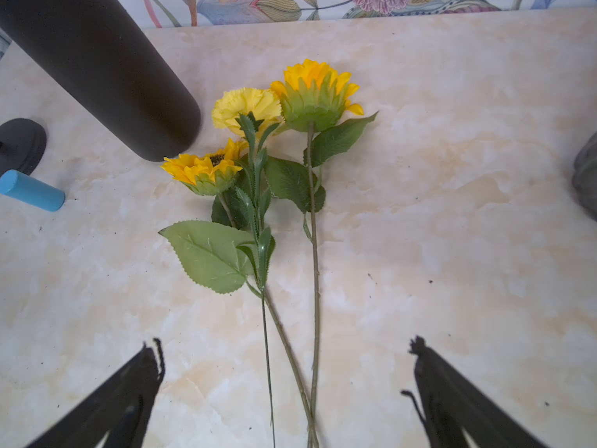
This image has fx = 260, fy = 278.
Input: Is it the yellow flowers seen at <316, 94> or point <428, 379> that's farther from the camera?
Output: the yellow flowers seen at <316, 94>
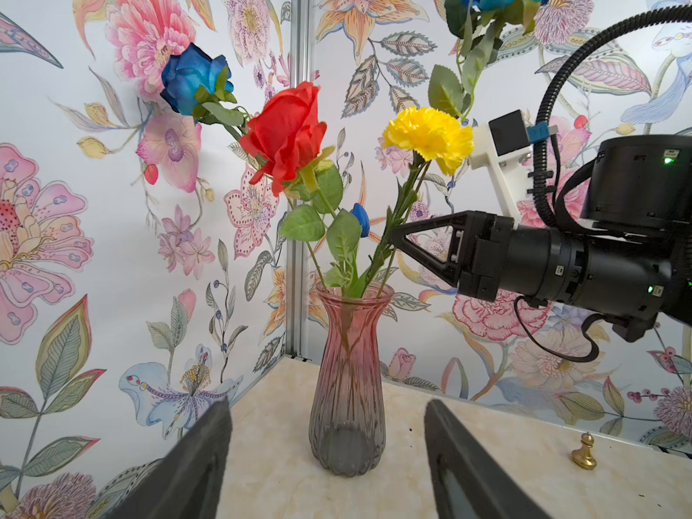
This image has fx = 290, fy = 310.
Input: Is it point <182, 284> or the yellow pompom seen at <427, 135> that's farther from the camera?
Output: point <182, 284>
